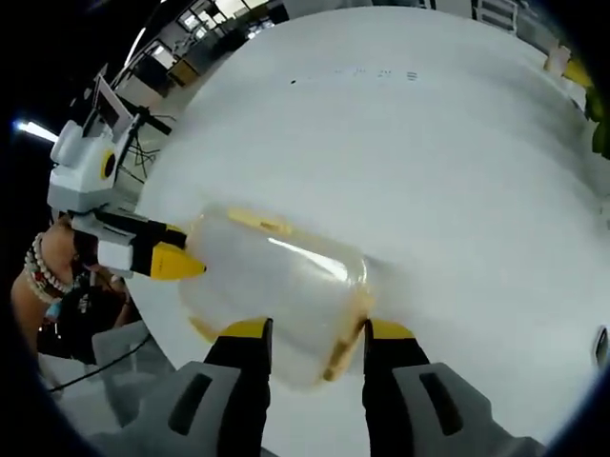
Prompt: What's the straight distance from the container located at 276,290 over to the spot at 362,149 in inches?
Response: 7.0in

Prompt: quick q: the spot at 283,268 farther from cam than the spot at 297,170? True or false?
Response: false

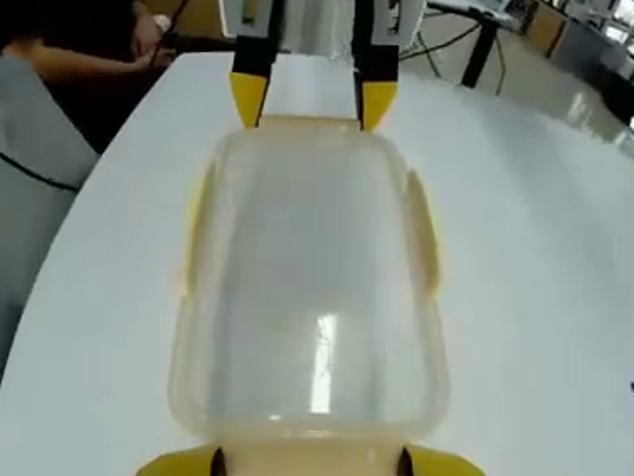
Prompt: What's the straight distance from the spot at 444,246 over to the spot at 263,456 in inches?
Response: 10.0in

Prompt: quick q: the container located at 308,303 farther from cam than the spot at 444,246? True or false?
Response: false

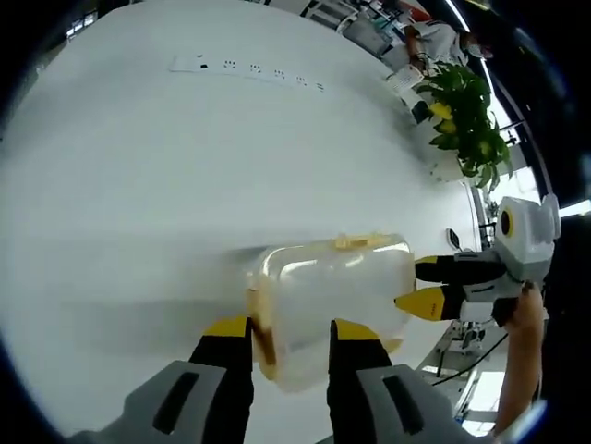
Prompt: What's the straight distance from the yellow latch located at 263,333 over to the spot at 366,77 in inches?
Response: 26.2in

Prompt: quick q: the spot at 138,228 farther from cam than the yellow latch located at 263,333? True or false?
Response: true

